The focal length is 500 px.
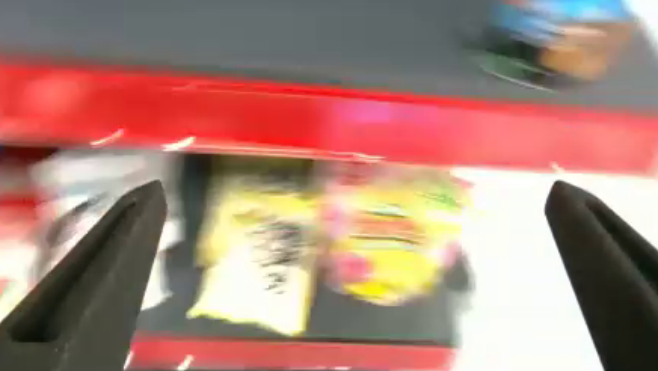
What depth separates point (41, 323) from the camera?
0.080m

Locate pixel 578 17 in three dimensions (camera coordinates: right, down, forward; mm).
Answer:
(125, -84, 257)

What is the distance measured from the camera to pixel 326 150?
0.941ft

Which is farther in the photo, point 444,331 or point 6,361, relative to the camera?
point 444,331

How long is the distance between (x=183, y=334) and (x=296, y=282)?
0.154 meters

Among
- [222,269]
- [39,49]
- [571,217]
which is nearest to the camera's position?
[571,217]

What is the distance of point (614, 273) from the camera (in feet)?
0.318

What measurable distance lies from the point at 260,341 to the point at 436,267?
0.838 ft

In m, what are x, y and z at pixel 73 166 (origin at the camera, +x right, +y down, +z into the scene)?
(-0.335, -0.024, 0.648)

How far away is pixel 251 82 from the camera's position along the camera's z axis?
26.4cm

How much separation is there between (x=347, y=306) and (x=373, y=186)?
190 millimetres

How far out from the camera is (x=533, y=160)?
306mm

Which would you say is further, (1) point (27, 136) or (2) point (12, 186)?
(2) point (12, 186)

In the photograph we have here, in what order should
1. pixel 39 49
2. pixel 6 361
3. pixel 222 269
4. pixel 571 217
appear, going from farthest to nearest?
pixel 222 269 > pixel 39 49 > pixel 571 217 > pixel 6 361

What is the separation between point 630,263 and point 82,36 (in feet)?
0.900

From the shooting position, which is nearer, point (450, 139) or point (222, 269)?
point (450, 139)

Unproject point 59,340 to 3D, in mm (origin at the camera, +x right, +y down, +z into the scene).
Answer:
(-43, 25, 77)

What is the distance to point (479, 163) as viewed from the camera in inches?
11.98

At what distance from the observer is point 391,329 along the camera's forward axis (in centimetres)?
64.0

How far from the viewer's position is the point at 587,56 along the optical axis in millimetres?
280

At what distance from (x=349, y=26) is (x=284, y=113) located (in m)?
0.073

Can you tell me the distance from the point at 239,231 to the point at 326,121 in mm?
420

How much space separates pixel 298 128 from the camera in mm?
277
